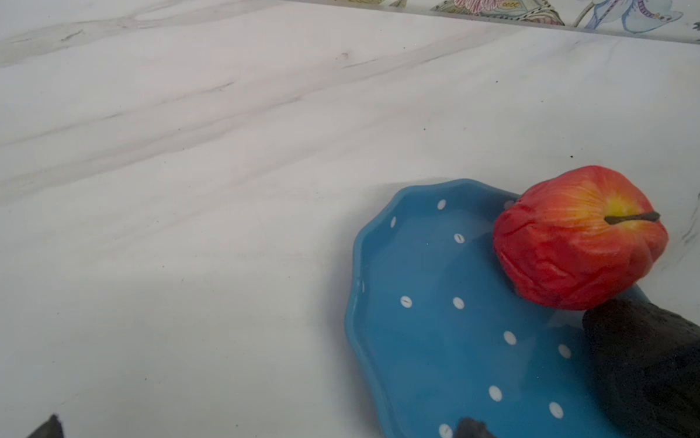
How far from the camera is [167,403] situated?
173mm

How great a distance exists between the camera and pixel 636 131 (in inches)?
17.42

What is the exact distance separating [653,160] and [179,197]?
16.45 inches

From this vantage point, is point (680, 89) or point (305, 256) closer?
point (305, 256)

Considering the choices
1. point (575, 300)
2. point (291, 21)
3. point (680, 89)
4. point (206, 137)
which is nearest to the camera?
point (575, 300)

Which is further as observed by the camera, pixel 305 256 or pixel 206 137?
pixel 206 137

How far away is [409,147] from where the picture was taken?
32.8 centimetres

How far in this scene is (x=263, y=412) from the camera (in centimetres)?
18.7

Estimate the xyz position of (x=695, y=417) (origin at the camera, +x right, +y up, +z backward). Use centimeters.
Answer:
(14.0, -7.8, -20.3)

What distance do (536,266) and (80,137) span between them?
28.5 centimetres

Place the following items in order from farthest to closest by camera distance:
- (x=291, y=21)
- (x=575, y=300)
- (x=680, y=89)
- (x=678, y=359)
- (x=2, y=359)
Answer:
(x=680, y=89)
(x=291, y=21)
(x=575, y=300)
(x=678, y=359)
(x=2, y=359)

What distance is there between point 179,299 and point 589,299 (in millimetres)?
217

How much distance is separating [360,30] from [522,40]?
19.3cm

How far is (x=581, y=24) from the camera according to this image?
58.5 cm

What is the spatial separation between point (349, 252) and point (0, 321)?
0.195m

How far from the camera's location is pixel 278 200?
25.8cm

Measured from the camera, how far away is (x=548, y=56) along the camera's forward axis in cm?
47.7

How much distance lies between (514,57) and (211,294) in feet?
1.300

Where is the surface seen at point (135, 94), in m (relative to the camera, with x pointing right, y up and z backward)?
(-0.160, 0.087, -0.265)

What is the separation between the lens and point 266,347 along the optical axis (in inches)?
8.00

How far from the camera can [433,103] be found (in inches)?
14.55

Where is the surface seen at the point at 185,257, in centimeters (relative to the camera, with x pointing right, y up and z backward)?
(-9.6, -2.1, -21.3)

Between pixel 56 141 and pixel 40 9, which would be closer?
pixel 56 141
